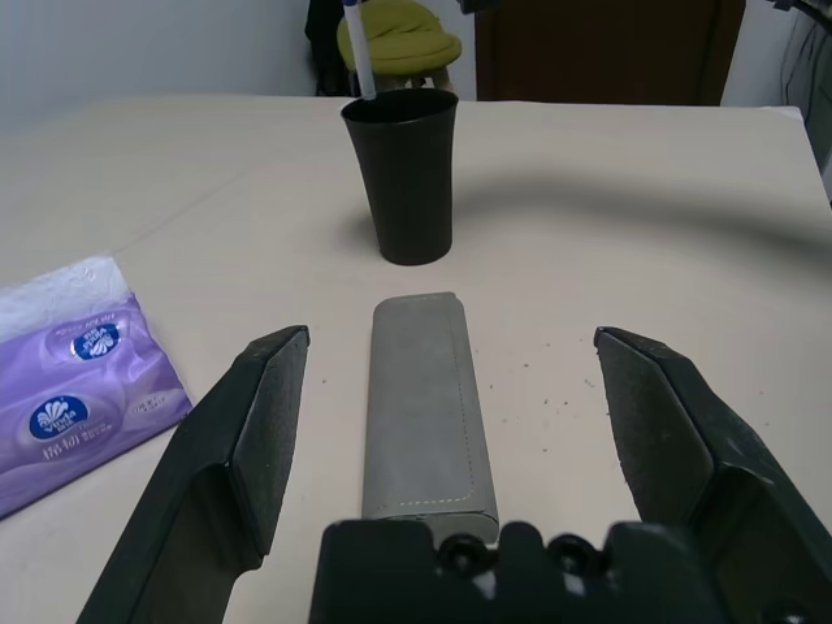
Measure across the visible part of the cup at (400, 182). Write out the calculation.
True size ≈ 13.1 cm
Opposite edges: (400, 90), (400, 264)
Size in the image = 264 − 90 = 174 px
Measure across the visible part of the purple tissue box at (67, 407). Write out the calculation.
True size ≈ 7.7 cm
Opposite edges: (29, 335), (98, 464)
Size in the image = √((98 − 29)² + (464 − 335)²) = 146 px
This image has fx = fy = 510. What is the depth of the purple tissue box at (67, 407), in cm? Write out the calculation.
Distance = focal length × true size / size in the image = 510 × 7.7 / 146 = 26.9 cm
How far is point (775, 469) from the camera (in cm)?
7.5
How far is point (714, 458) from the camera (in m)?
0.077
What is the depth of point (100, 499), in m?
0.262
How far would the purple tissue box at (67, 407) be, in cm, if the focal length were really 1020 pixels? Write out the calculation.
Distance = focal length × true size / size in the image = 1020 × 7.7 / 146 = 53.8 cm
